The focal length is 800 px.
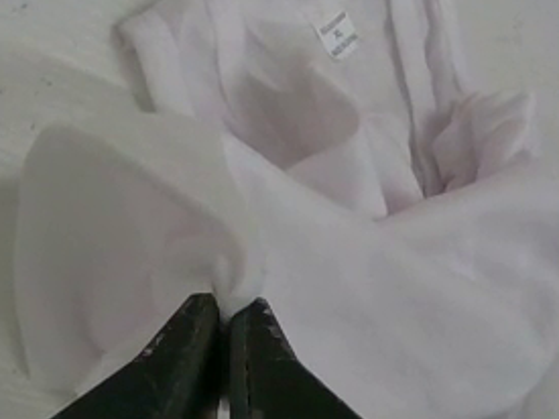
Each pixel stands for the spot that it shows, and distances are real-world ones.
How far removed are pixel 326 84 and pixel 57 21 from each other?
10.6 centimetres

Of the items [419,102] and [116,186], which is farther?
[419,102]

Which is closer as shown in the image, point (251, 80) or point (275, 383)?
point (275, 383)

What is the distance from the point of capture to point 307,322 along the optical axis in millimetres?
274

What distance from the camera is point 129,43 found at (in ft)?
0.940

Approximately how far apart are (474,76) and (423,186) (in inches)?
3.03

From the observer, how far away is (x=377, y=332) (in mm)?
288

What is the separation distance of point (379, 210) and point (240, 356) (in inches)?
7.86

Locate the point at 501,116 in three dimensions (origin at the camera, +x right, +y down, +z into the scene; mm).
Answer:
(99, -41, 358)

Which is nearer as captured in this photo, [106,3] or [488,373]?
[106,3]

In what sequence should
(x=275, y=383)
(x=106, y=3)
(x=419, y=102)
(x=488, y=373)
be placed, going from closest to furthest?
(x=275, y=383)
(x=106, y=3)
(x=488, y=373)
(x=419, y=102)

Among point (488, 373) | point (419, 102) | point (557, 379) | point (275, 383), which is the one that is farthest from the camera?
point (557, 379)

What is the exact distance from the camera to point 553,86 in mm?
449

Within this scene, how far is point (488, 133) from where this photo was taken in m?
0.360

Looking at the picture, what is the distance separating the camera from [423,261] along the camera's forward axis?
295mm

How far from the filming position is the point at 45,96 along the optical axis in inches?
10.39

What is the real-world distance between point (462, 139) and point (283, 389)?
290 millimetres

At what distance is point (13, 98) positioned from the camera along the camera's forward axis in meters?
0.257

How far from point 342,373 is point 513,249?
9.5cm

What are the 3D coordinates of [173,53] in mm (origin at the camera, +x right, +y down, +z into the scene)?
(-40, -58, 296)

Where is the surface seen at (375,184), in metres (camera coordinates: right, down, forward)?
(0.036, -0.009, 0.302)

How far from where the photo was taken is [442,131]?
0.376m

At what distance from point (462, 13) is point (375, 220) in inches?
6.53
